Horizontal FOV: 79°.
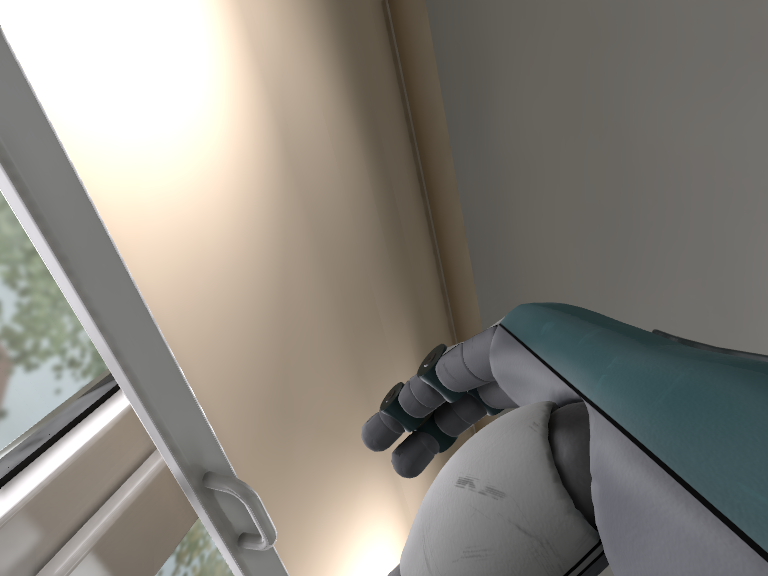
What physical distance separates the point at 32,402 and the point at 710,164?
2.212m

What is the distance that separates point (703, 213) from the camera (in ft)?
2.153

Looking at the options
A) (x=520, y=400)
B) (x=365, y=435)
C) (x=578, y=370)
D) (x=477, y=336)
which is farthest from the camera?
(x=365, y=435)

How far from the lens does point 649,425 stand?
0.064 m

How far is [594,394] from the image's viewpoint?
78 mm

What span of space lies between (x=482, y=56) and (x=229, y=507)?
63.8cm

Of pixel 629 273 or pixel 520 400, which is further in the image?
pixel 629 273

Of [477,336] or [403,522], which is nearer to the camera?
[477,336]

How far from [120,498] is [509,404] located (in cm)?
27.2

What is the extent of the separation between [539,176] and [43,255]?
0.660 m

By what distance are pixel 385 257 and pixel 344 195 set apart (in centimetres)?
10.2

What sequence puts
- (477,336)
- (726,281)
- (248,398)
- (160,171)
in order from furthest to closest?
(726,281) > (248,398) > (160,171) > (477,336)

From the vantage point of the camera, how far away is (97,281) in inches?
7.66

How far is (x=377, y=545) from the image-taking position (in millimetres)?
441

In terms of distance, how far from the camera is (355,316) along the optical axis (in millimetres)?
425

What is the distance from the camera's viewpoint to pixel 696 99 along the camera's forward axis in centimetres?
59.6

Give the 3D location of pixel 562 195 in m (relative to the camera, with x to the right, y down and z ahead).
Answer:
(0.272, -0.141, 0.709)

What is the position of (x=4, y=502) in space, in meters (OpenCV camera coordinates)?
(-0.217, 0.123, 0.266)

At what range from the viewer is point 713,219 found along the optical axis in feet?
2.151

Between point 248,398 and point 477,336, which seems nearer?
point 477,336

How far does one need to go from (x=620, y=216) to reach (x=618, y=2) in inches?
11.07

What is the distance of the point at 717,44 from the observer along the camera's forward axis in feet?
1.846

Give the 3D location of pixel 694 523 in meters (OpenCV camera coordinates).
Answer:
(0.035, 0.027, 0.053)
